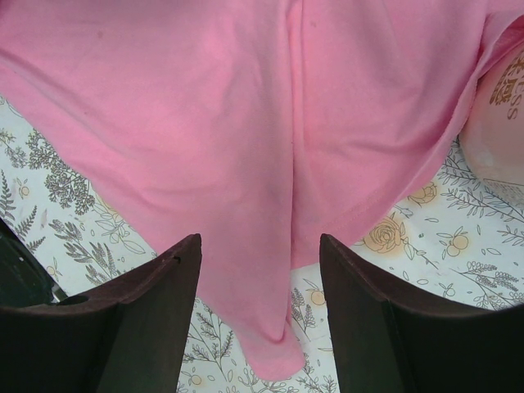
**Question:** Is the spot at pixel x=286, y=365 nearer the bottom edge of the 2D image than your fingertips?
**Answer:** yes

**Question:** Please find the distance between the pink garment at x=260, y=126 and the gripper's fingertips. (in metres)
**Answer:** 0.101

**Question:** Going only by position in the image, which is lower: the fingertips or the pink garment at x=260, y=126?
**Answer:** the fingertips

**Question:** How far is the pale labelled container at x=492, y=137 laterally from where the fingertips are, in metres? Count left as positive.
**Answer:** -0.122

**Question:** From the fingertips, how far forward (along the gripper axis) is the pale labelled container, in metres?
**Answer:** 0.051

